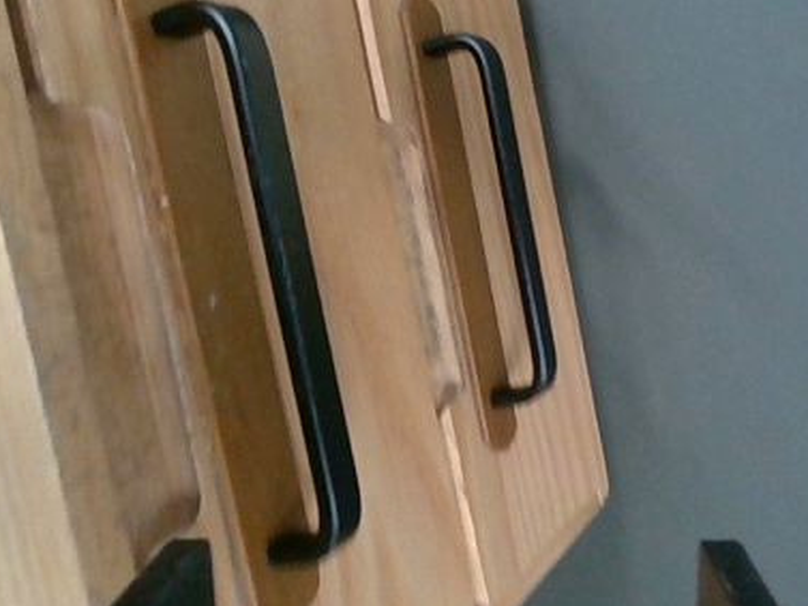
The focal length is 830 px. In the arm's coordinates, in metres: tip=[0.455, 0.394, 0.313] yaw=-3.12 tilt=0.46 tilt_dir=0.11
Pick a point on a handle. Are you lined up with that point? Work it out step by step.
Handle: pixel (243, 46)
Going straight down, the gripper lands at: (757, 273)
Error right in the picture ≈ -0.094 m
Error up in the picture ≈ 0.104 m
Picture right, in the arm's axes = (cos(yaw), sin(yaw)) = (cos(-3.12), sin(-3.12)) = (-1.000, -0.022)
Picture up, in the arm's axes = (-sin(yaw), cos(yaw)) = (0.022, -1.000)
Move = error right × picture right + error up × picture up = -0.094 × (-1.000, -0.022) + 0.104 × (0.022, -1.000) = (0.096, -0.102) m
Goal = tip + move = (0.455, 0.394) + (0.096, -0.102) = (0.551, 0.292) m
Length of the move = √(0.096² + (-0.102)²) = 0.140 m
Lined up (within 0.02 m)? 0.140 ≥ 0.02, so no
